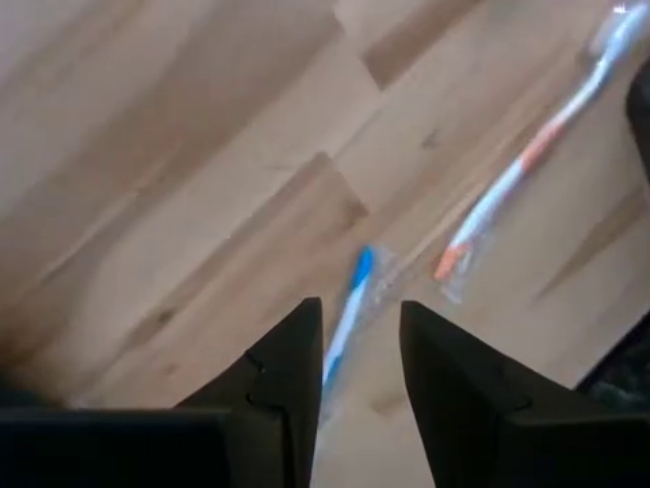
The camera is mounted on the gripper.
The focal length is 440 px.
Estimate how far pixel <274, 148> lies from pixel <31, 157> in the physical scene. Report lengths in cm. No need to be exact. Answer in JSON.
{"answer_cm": 10}
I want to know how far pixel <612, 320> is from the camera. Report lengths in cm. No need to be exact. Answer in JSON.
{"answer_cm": 38}
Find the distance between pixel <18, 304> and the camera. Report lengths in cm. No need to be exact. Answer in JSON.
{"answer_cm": 18}
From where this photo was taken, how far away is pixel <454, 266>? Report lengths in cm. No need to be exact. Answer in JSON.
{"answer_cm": 28}
